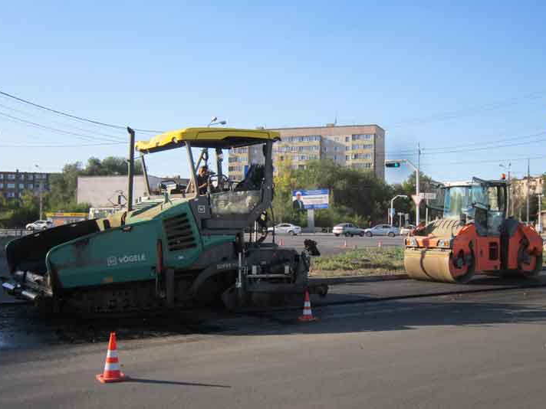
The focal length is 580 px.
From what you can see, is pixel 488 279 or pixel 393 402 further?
pixel 488 279

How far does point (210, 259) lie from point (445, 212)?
8834 mm

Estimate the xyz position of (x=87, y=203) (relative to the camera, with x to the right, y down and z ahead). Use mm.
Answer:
(-20156, -123, 63600)

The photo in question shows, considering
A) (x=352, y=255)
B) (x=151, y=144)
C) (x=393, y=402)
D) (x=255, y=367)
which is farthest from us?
(x=352, y=255)

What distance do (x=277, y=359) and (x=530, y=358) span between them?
3.03 meters

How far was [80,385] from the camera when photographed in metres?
5.78

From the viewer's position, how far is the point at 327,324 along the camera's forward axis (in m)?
9.22

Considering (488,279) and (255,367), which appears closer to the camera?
(255,367)

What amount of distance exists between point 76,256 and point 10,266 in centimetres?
237

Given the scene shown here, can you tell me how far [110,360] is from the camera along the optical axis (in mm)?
5991

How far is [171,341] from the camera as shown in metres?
7.92

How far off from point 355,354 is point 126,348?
291cm

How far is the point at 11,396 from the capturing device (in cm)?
542

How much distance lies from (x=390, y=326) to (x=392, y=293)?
12.9ft

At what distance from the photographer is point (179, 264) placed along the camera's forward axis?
9.47 meters

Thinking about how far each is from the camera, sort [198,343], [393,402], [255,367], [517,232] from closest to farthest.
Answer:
[393,402] → [255,367] → [198,343] → [517,232]

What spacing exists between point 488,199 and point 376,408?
39.0ft

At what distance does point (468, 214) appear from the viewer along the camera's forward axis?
1547cm

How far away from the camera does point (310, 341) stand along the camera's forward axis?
7936 mm

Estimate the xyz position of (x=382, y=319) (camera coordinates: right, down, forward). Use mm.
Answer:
(1842, 1932, 9747)

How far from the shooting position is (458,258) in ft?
47.1

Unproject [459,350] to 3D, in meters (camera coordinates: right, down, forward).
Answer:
(2.38, 1.86, 7.36)

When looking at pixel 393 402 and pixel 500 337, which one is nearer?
pixel 393 402
